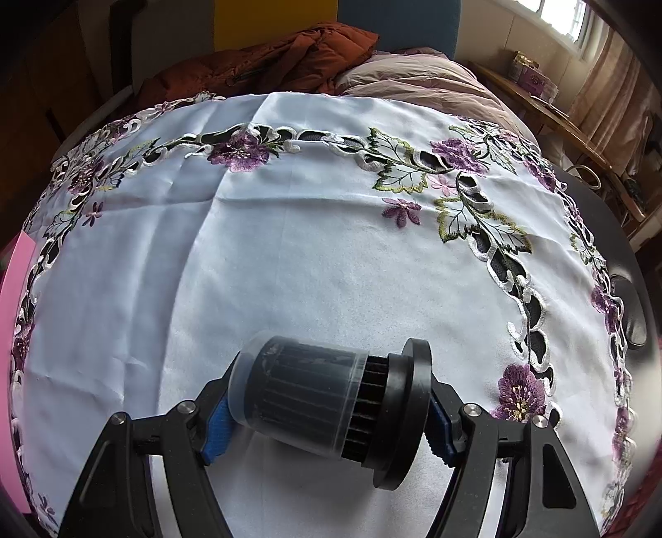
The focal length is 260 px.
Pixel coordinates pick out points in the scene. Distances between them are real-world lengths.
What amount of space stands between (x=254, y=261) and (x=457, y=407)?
0.405ft

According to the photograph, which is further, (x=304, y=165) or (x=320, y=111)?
(x=320, y=111)

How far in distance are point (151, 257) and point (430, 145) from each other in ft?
0.854

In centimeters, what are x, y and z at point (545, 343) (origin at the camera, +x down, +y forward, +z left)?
(3.7, 12.6, -15.0)

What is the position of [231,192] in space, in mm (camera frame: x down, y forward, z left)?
(-69, 162, 69)

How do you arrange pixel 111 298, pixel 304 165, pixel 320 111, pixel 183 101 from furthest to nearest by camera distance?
pixel 183 101 → pixel 320 111 → pixel 304 165 → pixel 111 298

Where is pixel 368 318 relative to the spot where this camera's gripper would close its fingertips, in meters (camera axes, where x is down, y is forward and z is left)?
(-0.021, 0.001, -0.019)

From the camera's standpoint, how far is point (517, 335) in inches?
5.07

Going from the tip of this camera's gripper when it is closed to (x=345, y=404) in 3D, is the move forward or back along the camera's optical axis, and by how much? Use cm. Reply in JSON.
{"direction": "back", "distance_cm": 5.4}

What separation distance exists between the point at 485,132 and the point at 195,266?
0.377m

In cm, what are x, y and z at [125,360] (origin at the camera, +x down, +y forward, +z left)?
(4.0, 10.5, 11.5)

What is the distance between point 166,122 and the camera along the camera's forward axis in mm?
220

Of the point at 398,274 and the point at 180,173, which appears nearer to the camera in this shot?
the point at 398,274

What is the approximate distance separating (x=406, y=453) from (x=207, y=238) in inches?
6.00

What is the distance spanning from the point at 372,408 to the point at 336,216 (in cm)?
12.0

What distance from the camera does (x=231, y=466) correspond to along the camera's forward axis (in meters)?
0.090

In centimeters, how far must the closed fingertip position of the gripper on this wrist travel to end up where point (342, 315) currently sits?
2.4

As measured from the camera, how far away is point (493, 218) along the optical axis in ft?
0.564

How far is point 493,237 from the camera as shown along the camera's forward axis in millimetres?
162

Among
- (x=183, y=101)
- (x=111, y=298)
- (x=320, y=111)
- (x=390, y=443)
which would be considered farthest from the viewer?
(x=183, y=101)

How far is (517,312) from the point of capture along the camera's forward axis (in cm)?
13.6

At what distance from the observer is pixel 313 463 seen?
3.75 inches

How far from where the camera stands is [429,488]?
0.089 metres

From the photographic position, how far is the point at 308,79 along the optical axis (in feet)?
1.187

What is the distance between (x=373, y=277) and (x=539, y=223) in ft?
0.626

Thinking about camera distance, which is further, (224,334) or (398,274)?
(398,274)

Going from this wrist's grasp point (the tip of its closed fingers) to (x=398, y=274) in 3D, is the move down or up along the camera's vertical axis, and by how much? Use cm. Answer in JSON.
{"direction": "up", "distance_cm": 4.5}
